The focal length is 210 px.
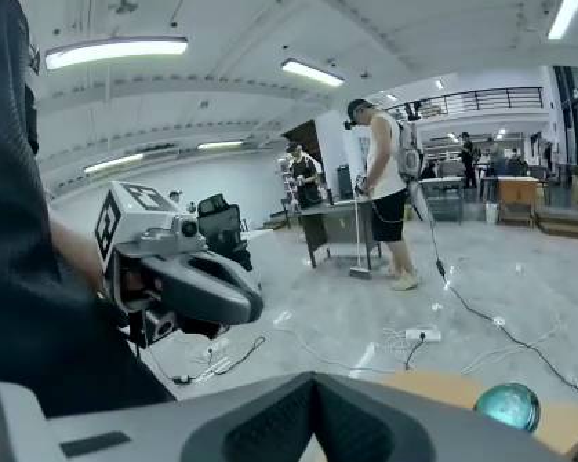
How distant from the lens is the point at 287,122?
15.475 feet

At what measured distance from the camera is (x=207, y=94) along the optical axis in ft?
9.899

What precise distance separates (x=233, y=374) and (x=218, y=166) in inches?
186.60

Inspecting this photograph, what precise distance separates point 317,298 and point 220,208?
1.317 metres

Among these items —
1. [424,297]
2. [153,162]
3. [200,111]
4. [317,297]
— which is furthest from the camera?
[153,162]

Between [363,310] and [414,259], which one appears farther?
[414,259]

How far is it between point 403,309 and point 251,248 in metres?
1.756

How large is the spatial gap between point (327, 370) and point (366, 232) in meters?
1.473

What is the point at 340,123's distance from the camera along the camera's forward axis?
429.8cm

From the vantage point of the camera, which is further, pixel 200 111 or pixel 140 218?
pixel 200 111

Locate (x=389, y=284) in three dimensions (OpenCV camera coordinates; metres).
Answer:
(0.925, 0.476, 1.726)

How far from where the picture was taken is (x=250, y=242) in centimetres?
245.4

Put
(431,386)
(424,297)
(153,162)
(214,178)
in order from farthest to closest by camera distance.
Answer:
(214,178) → (153,162) → (424,297) → (431,386)

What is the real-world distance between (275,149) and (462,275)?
5.012 m

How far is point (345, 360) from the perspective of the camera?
41.15 inches

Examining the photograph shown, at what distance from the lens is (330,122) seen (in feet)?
14.378

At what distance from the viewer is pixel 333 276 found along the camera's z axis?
219.6 cm

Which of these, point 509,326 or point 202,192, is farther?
point 202,192

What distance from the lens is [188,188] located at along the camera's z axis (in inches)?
187.88

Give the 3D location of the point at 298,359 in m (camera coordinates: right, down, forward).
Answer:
(0.043, 0.811, 1.164)

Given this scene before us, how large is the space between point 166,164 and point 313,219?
12.549 feet

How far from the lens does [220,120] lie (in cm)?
406.3

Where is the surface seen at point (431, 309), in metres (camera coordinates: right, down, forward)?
(1.034, 0.544, 1.225)
